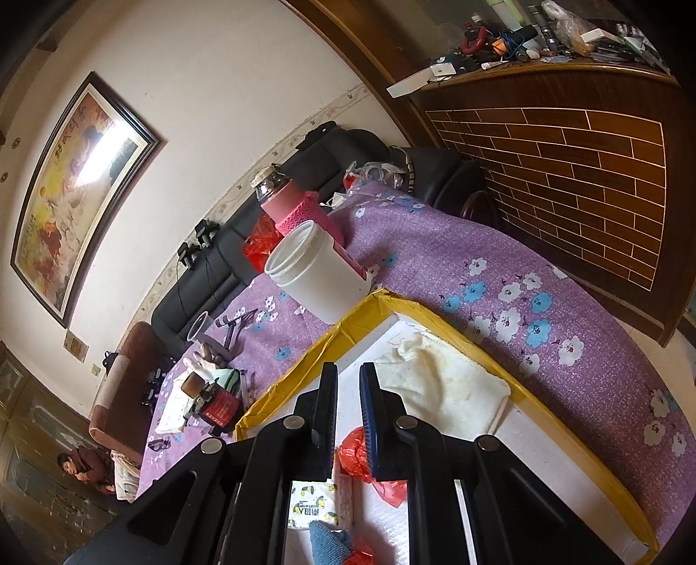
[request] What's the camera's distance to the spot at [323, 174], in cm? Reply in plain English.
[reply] The spot at [323, 174] sits 131.6 centimetres from the camera.
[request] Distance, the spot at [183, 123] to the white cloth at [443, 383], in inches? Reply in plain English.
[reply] A string stretched from the spot at [183, 123] to the white cloth at [443, 383] would measure 70.5 inches.
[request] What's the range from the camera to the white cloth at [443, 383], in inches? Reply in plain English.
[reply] The distance from the camera to the white cloth at [443, 383] is 7.6 inches.
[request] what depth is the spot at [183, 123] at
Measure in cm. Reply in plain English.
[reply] The spot at [183, 123] lies at roughly 112.4 centimetres from the camera.
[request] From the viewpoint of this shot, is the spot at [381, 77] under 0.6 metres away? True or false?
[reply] false
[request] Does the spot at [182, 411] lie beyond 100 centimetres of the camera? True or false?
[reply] false
